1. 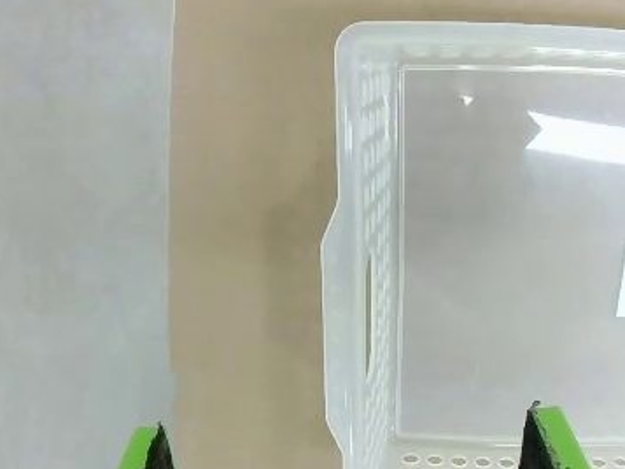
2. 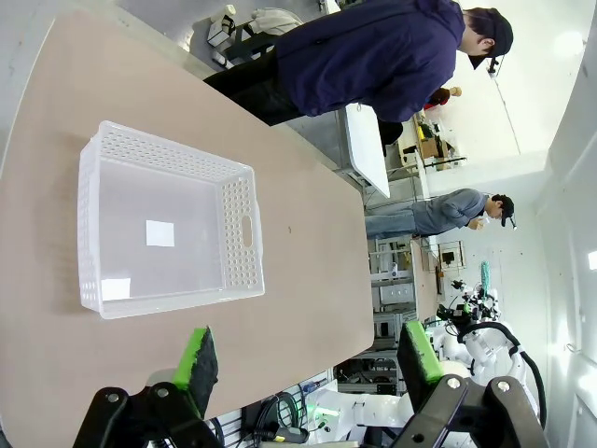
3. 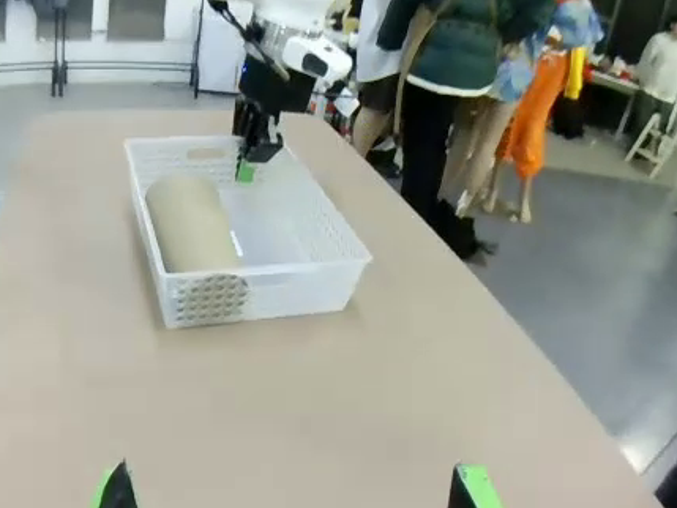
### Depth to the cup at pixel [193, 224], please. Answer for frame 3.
~533 mm

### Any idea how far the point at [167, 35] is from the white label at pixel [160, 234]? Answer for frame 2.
~1610 mm

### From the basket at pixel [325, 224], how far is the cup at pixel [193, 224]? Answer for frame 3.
~160 mm

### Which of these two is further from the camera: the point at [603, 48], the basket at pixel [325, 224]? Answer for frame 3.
the point at [603, 48]

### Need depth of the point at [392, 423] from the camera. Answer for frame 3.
~479 mm

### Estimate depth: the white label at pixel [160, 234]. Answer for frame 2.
~457 mm

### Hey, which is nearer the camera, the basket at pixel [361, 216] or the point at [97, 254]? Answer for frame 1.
the basket at pixel [361, 216]

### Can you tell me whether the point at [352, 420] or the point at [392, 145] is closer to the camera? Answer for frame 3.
the point at [352, 420]

